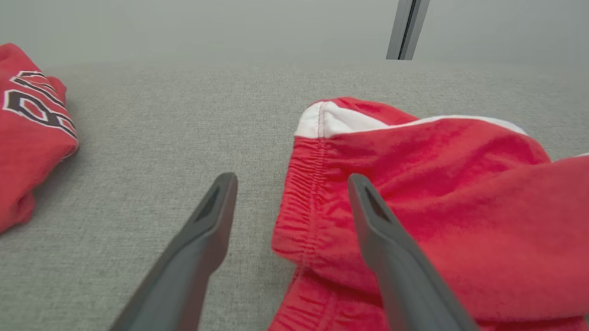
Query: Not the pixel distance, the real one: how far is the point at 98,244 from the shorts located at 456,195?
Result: 18.5 centimetres
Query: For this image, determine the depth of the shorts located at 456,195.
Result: 12.7 centimetres
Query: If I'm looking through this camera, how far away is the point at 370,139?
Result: 13.4 centimetres
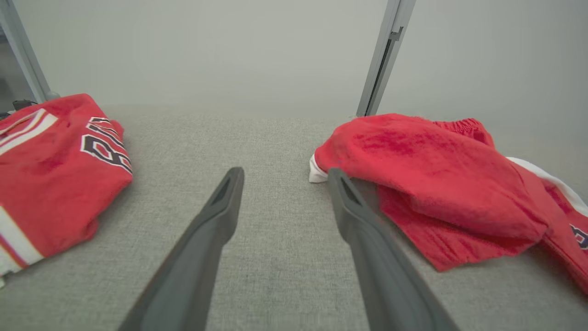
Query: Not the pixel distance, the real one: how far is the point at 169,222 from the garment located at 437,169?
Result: 22.5 centimetres
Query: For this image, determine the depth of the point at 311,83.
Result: 66.3 centimetres
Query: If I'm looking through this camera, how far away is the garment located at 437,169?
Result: 18.1 centimetres
